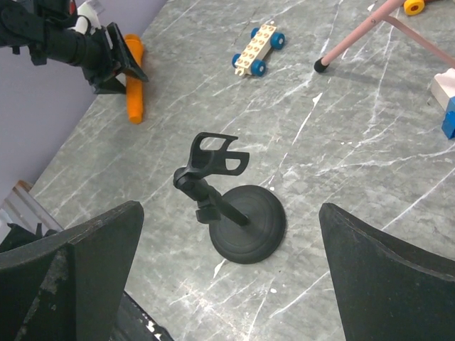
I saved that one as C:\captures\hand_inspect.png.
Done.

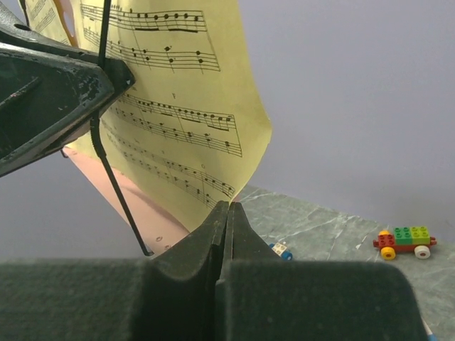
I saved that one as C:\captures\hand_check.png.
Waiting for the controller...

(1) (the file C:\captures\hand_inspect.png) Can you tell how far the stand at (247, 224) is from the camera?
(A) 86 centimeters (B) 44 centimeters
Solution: B
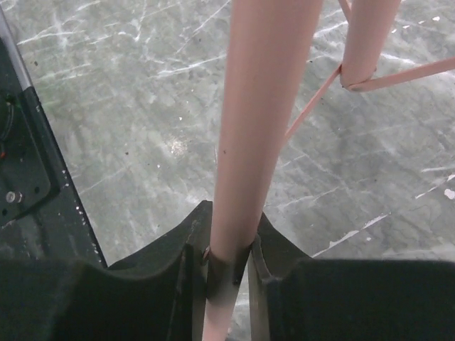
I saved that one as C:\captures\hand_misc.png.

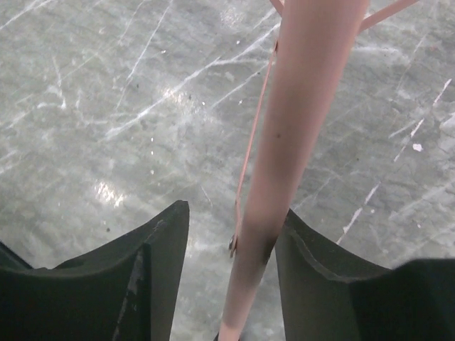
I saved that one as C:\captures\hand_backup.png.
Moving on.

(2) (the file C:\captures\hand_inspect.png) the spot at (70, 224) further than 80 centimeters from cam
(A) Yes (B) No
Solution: B
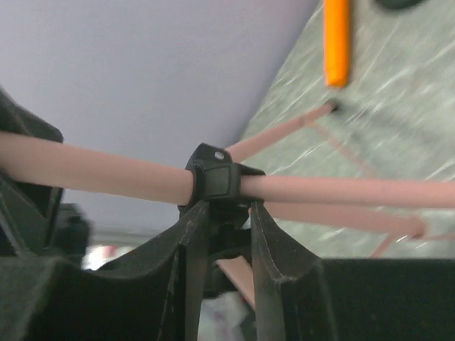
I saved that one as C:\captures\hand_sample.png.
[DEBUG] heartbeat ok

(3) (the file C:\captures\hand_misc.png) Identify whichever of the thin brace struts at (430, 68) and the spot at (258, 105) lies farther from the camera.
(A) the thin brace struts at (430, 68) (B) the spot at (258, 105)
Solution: A
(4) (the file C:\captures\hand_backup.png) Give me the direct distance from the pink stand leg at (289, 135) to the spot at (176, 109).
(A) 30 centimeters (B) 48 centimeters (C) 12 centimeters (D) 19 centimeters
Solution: D
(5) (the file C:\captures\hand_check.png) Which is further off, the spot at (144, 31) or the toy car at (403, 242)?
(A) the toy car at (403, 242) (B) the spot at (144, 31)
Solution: A
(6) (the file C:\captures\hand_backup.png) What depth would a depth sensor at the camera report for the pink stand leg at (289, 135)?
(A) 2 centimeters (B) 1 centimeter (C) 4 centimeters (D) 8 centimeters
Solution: D
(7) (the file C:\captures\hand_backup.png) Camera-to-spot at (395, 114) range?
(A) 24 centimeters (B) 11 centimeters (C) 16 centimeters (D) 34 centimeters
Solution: A
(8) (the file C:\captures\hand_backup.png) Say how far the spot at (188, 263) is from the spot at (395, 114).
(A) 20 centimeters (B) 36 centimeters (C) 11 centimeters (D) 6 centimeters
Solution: A
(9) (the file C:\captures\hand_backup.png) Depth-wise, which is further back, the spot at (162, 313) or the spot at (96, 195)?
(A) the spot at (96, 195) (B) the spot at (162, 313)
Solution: A
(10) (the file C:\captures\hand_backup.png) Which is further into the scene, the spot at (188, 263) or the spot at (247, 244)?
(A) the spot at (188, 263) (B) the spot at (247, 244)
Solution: A
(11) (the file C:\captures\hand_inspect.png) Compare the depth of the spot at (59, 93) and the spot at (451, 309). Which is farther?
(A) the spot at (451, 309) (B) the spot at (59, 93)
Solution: B
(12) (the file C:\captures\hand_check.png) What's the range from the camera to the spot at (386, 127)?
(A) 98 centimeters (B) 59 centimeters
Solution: B
